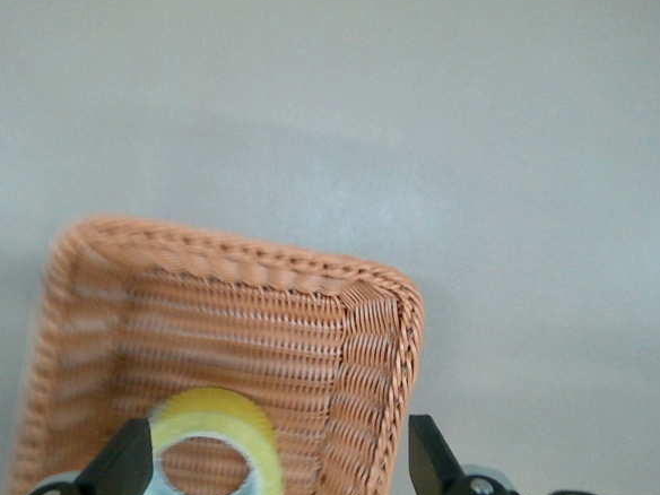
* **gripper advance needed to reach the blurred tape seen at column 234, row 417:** 13.7 cm.
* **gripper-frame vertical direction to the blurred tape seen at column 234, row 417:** Down.
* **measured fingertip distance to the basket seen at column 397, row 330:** 15.5 cm.
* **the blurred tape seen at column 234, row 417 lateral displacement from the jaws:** Left by 4.0 cm.
